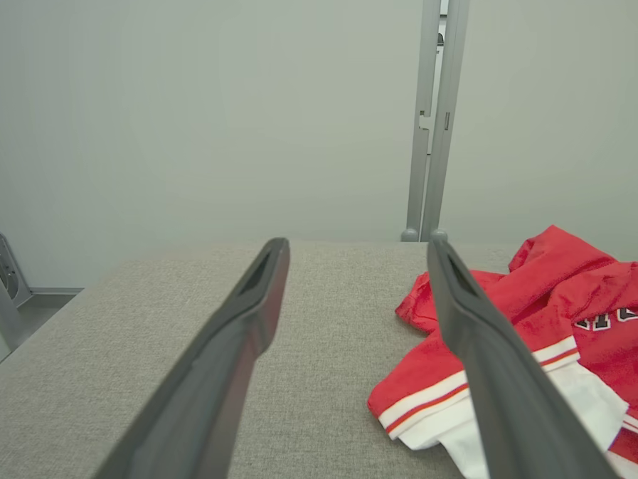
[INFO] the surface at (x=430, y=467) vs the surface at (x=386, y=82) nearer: the surface at (x=430, y=467)
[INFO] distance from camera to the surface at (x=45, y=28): 66 centimetres
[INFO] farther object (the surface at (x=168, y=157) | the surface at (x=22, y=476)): the surface at (x=168, y=157)
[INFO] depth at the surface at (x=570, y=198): 72 centimetres
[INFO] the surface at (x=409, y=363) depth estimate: 25 centimetres
